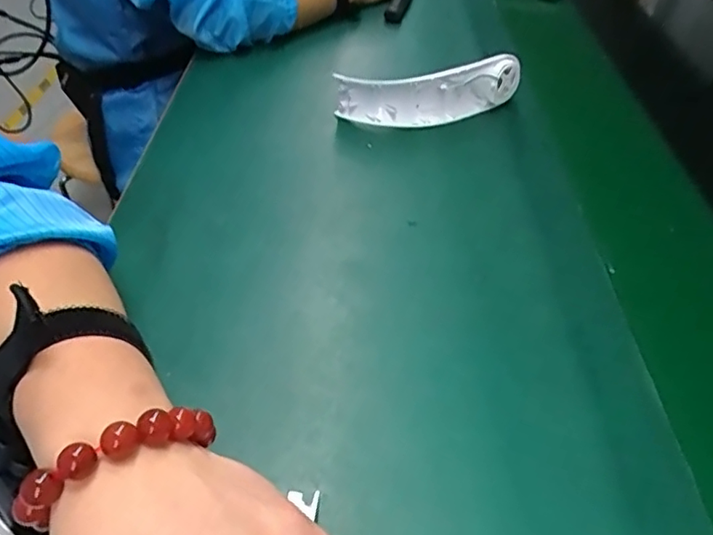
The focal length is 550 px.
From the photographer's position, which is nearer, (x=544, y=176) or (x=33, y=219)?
(x=33, y=219)

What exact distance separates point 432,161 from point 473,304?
0.567 ft

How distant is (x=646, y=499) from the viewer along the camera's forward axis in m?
0.29

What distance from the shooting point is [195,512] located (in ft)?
0.67

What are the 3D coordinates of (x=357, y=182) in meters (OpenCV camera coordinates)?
(0.001, -0.076, 0.495)

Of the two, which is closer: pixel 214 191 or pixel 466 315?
pixel 466 315

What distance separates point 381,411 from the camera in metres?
0.34

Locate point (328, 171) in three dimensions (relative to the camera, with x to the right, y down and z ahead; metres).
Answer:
(-0.025, -0.088, 0.505)

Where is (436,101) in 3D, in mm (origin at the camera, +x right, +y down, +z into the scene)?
(80, -166, 548)

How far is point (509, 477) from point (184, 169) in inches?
14.40

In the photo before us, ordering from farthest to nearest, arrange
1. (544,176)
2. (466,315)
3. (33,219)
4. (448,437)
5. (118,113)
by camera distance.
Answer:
(118,113) → (544,176) → (466,315) → (448,437) → (33,219)

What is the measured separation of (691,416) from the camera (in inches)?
18.03

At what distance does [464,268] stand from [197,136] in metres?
0.28

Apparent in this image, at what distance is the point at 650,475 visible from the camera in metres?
0.30

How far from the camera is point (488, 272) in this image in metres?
0.43

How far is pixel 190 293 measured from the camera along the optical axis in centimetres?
38.9

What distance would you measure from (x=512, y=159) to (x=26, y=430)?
1.484ft

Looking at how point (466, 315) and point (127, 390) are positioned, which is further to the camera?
point (466, 315)

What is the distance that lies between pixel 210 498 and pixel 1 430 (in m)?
0.11

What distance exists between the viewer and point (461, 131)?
56.2 cm

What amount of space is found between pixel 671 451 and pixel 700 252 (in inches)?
8.66

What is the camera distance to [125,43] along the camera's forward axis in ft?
2.36

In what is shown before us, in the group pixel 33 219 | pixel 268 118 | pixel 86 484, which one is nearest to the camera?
pixel 86 484
